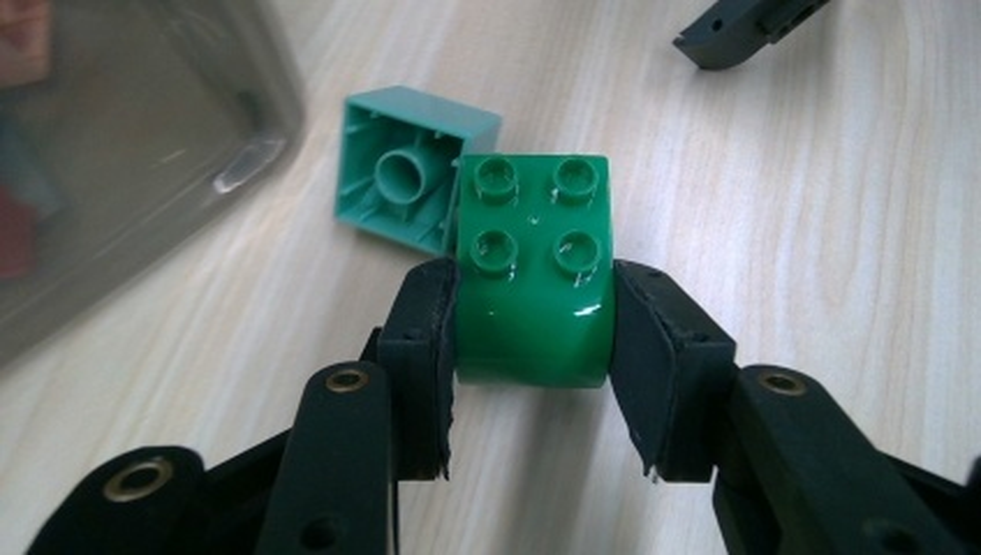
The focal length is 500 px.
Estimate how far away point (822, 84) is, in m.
0.15
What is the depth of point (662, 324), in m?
0.07
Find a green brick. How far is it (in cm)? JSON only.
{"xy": [535, 308], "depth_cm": 9.0}
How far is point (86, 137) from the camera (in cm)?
15.1
